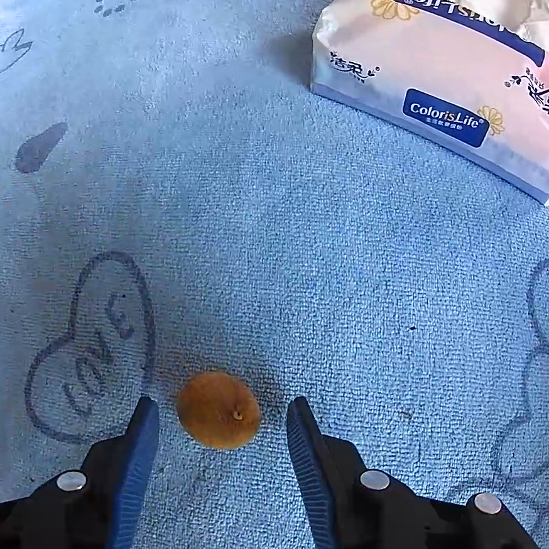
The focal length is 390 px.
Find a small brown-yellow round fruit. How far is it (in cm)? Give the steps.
Location: (218, 418)
Edges: (176, 410), (260, 410)
Size in the image = 260 - 176 = 84 px
True size ≈ 2.7 cm
Depth = focal length × true size / size in the image = 390 × 2.7 / 84 = 12.5 cm
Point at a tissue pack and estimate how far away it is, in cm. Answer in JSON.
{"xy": [455, 81], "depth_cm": 11.0}
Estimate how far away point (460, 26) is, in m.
0.102
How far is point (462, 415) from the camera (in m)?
0.118
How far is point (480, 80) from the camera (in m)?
0.104
